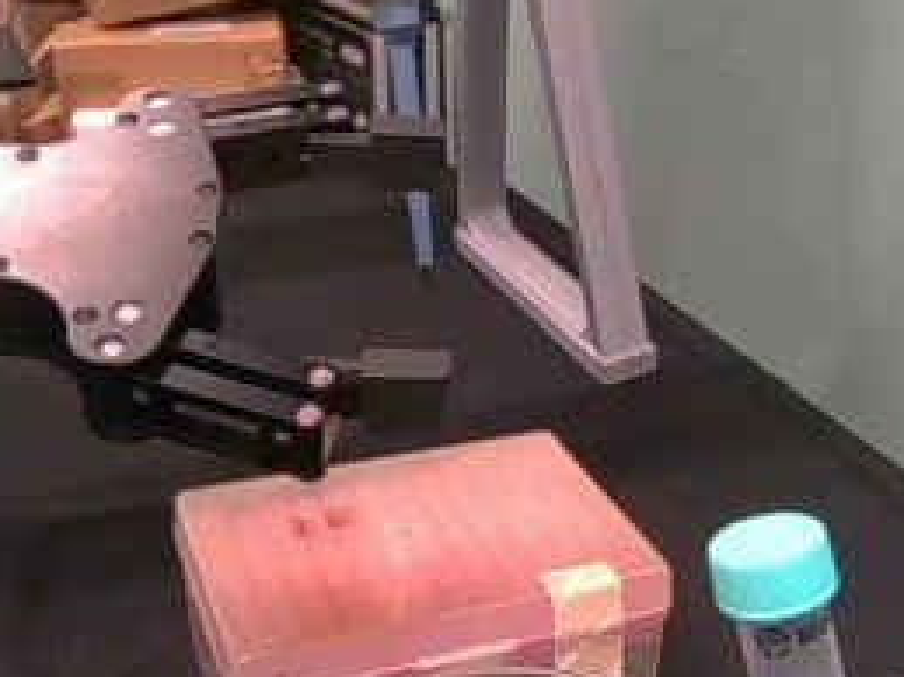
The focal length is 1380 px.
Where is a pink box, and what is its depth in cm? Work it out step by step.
Pixel: (399, 567)
Edge pixels: (204, 669), (635, 525)
Size in the image = √((635 - 204)² + (669 - 525)²) = 454 px
True size ≈ 11.8 cm
Distance = focal length × true size / size in the image = 1380 × 11.8 / 454 = 35.9 cm
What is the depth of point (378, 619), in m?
0.334
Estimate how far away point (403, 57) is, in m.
0.477
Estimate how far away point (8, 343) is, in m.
0.295
